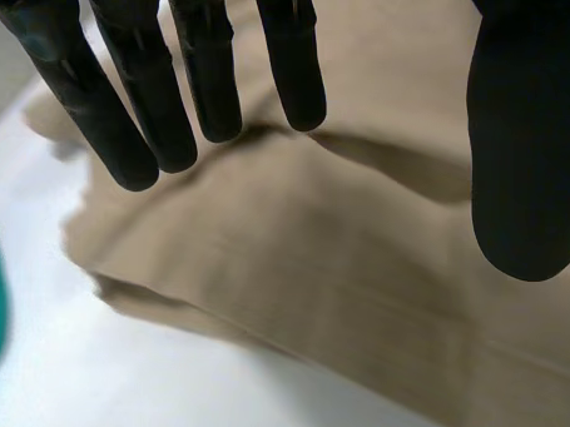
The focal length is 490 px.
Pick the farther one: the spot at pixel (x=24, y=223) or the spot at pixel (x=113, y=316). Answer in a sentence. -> Between the spot at pixel (x=24, y=223) and the spot at pixel (x=113, y=316), the one lying at greater depth is the spot at pixel (x=24, y=223).
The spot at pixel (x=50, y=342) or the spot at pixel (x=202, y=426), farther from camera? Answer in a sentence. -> From the camera's viewpoint, the farther of the spot at pixel (x=50, y=342) and the spot at pixel (x=202, y=426) is the spot at pixel (x=50, y=342).
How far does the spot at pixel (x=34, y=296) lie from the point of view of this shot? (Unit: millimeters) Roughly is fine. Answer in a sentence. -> From the viewpoint of this photo, the spot at pixel (x=34, y=296) is 343 millimeters away.
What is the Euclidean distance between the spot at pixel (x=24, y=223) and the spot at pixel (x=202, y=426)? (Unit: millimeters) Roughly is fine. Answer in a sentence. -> The distance separating the spot at pixel (x=24, y=223) and the spot at pixel (x=202, y=426) is roughly 312 millimeters.
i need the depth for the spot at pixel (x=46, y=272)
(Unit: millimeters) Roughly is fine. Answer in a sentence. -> The camera is separated from the spot at pixel (x=46, y=272) by 359 millimeters.
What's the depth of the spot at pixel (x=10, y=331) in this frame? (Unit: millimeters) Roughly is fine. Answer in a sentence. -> From where the picture was taken, the spot at pixel (x=10, y=331) is about 325 millimeters away.
